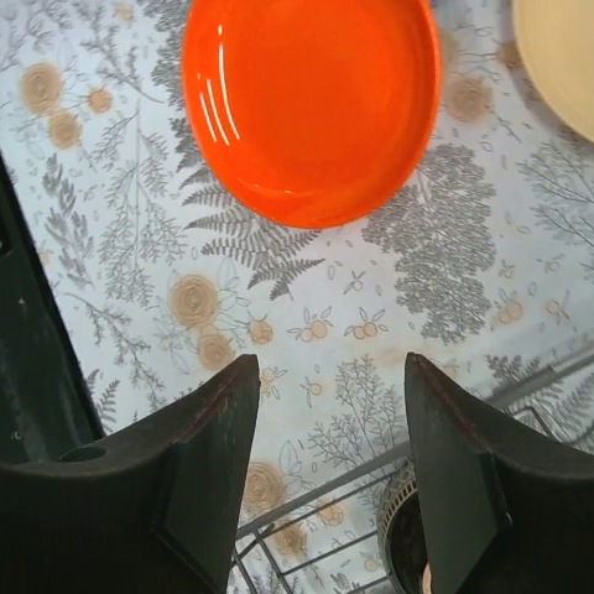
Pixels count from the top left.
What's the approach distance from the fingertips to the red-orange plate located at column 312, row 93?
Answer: 16.1cm
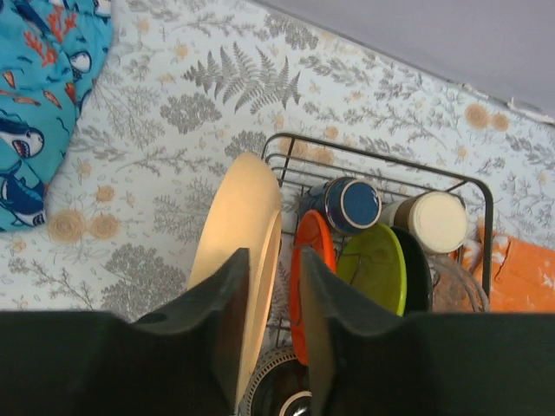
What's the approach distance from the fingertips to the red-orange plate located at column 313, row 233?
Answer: 11.6cm
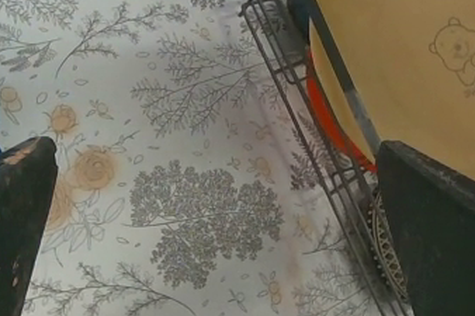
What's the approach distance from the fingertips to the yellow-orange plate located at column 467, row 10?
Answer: 14.0cm
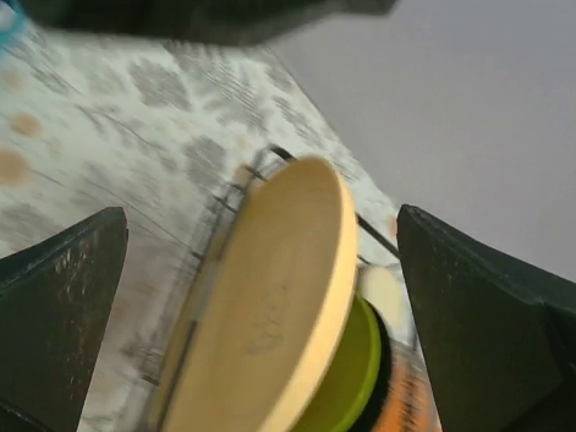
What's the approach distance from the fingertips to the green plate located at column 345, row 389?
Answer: 1.9cm
